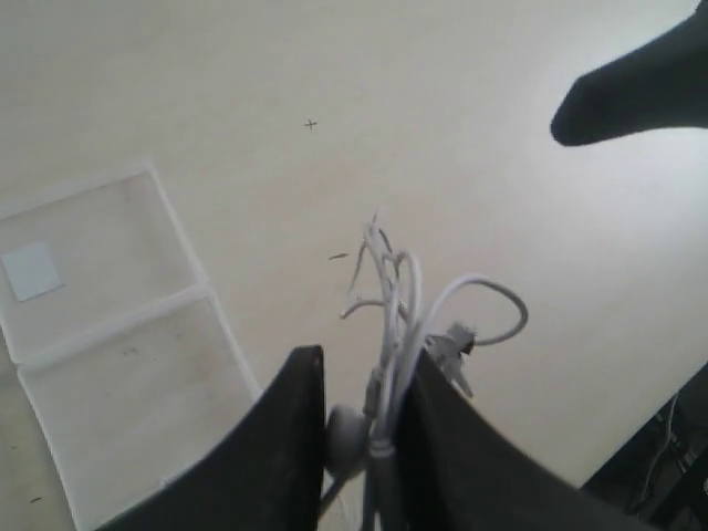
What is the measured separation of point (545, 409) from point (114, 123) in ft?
1.163

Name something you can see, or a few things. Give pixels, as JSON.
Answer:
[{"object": "cable", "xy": [398, 298]}]

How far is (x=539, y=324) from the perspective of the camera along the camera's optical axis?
40.4cm

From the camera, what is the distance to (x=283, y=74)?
0.418 meters

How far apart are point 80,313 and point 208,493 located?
0.295 metres

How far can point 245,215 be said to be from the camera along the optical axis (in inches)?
14.62

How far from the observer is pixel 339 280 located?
14.71 inches

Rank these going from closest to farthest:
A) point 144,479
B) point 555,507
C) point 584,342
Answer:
point 555,507
point 144,479
point 584,342

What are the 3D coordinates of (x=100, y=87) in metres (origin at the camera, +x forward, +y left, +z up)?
(0.375, 0.172, 0.104)

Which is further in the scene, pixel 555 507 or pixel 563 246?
pixel 563 246

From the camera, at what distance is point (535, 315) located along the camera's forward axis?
0.405 metres

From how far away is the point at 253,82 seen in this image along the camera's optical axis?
409mm

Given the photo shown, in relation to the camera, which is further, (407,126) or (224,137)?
(407,126)

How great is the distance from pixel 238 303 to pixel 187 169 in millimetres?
99

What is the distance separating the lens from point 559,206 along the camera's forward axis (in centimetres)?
44.7

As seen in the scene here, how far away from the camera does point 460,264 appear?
15.87 inches

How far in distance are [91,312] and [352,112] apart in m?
0.232

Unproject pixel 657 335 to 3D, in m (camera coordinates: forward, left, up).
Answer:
(0.429, -0.238, -0.074)
